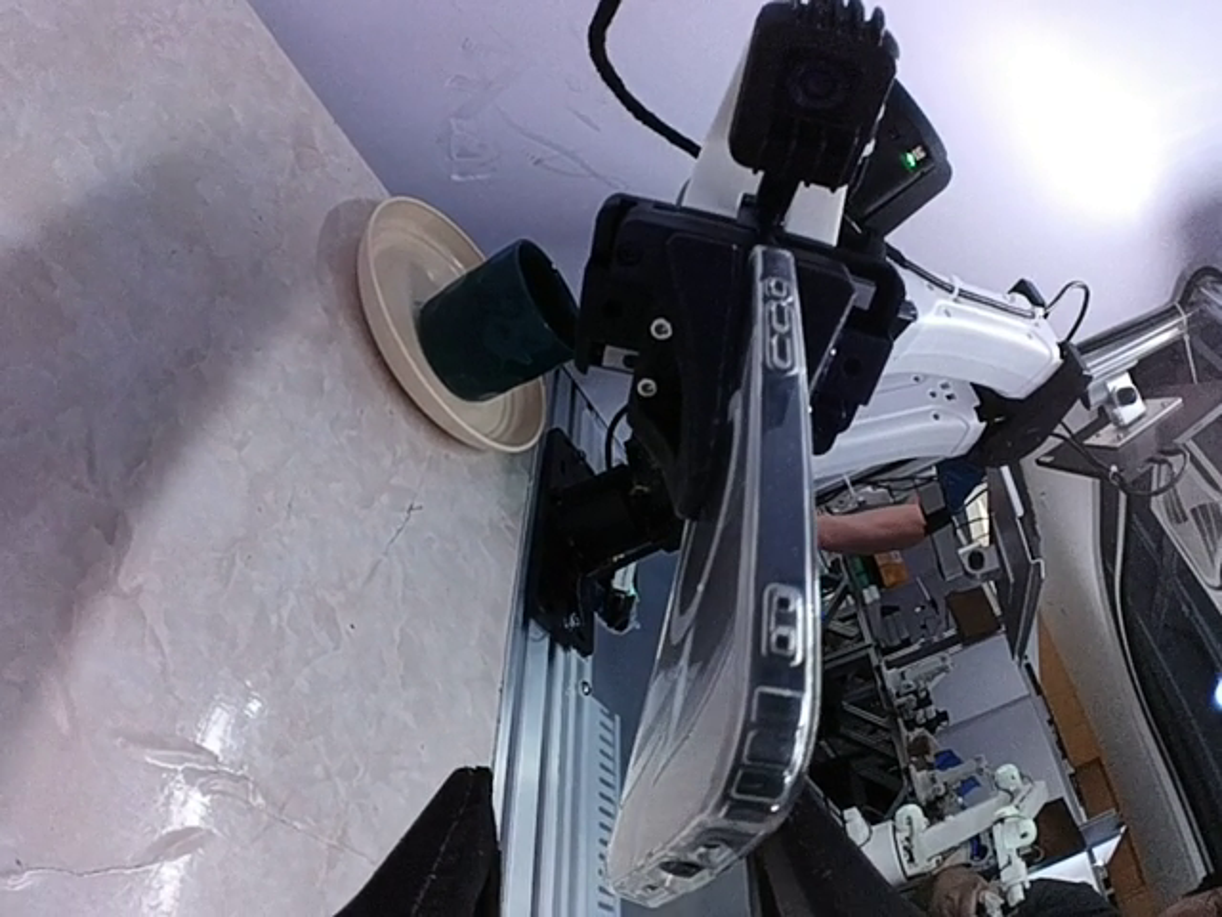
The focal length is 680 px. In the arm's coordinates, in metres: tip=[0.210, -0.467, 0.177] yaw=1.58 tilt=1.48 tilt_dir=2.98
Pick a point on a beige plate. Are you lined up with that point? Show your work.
Beige plate: at (413, 249)
Spot straight below the gripper: (621, 793)
Offset right in the image ~ -0.025 m
Offset up in the image ~ 0.411 m
Image right, in the arm's axes = (cos(yaw), sin(yaw)) = (cos(1.58), sin(1.58)) = (-0.009, 1.000)
Image up, in the arm's axes = (-sin(yaw), cos(yaw)) = (-1.000, -0.009)
Move = offset right * image right + offset up * image up = -0.025 * (-0.009, 1.000) + 0.411 * (-1.000, -0.009) = (-0.411, -0.029) m
New position = tip + move = (0.210, -0.467) + (-0.411, -0.029) = (-0.201, -0.496) m
Length of the move = sqrt((-0.411)**2 + (-0.029)**2) = 0.412 m
Lined up (within 0.02 m)? 0.412 >= 0.02, so no
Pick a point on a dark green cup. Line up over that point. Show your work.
Dark green cup: at (499, 329)
Spot straight below the gripper: (621, 793)
Offset right in the image ~ 0.038 m (measured parallel to the ground, though from here the point appears left of the landing spot)
Offset up in the image ~ 0.334 m
Image right, in the arm's axes = (cos(yaw), sin(yaw)) = (cos(1.58), sin(1.58)) = (-0.009, 1.000)
Image up, in the arm's axes = (-sin(yaw), cos(yaw)) = (-1.000, -0.009)
Move = offset right * image right + offset up * image up = 0.038 * (-0.009, 1.000) + 0.334 * (-1.000, -0.009) = (-0.334, 0.035) m
New position = tip + move = (0.210, -0.467) + (-0.334, 0.035) = (-0.124, -0.432) m
Length of the move = sqrt((-0.334)**2 + 0.035**2) = 0.336 m
Already lined up (within 0.02 m)? 0.336 >= 0.02, so no
